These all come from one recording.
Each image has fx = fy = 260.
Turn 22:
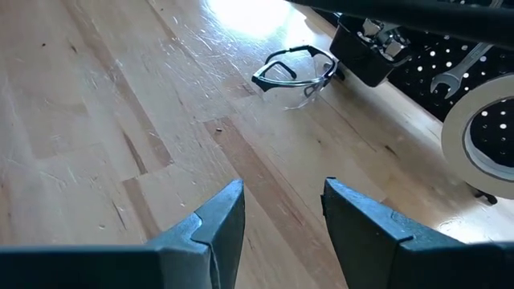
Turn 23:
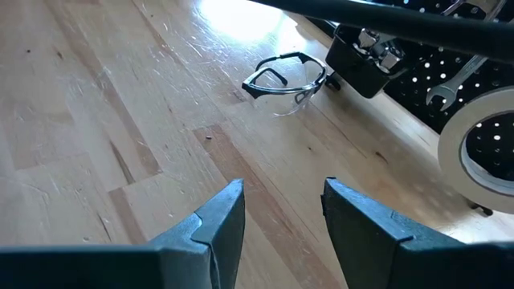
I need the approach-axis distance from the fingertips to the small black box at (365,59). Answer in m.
0.227
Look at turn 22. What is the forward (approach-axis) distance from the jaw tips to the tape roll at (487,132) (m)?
0.236
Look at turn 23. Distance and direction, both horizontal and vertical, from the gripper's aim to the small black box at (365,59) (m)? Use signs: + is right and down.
(0.112, -0.043)
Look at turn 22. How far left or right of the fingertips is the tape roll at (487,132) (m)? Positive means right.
0.294
